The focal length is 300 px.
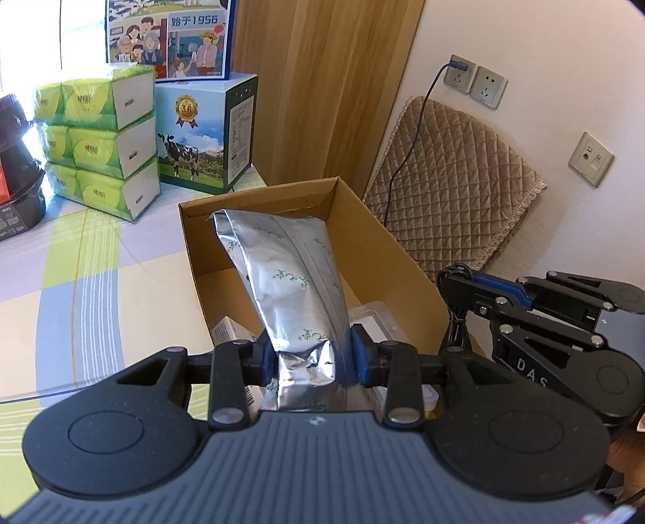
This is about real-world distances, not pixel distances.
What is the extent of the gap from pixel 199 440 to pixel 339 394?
6.7 centimetres

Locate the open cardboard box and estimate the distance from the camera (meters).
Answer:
[387, 242], 0.340 meters

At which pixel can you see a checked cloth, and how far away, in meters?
(101,282), 0.359 meters

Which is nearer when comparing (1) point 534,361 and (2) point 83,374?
(1) point 534,361

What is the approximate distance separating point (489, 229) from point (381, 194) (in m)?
0.344

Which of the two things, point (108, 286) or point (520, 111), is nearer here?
point (108, 286)

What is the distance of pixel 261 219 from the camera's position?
0.475 ft

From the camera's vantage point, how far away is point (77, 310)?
1.047ft

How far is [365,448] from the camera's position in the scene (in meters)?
0.050

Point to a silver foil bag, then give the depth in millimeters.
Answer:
(282, 274), 126 millimeters

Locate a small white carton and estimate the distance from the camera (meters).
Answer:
[228,329], 0.282 meters

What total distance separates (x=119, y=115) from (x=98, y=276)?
237 millimetres

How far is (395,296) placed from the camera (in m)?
0.349

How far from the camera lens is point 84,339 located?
29.6 cm

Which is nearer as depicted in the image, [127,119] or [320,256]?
[320,256]

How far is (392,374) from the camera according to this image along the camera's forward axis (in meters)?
0.080

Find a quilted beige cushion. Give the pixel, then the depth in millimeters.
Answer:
(456, 181), 650 millimeters

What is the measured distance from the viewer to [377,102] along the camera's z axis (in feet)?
2.552

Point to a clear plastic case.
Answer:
(375, 319)

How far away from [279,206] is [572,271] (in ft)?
2.105

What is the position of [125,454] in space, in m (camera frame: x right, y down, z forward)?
(-0.038, 0.039, 0.040)

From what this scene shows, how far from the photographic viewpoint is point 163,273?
39.5 centimetres

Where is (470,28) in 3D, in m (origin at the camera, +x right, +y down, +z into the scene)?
(0.379, -0.561, 0.507)
